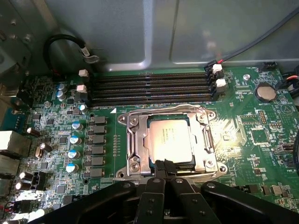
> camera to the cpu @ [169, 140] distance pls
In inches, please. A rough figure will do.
7
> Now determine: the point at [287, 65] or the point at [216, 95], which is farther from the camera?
point at [287, 65]
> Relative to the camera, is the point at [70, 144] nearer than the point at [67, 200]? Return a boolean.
false
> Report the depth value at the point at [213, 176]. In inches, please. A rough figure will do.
7
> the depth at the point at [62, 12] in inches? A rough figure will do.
6
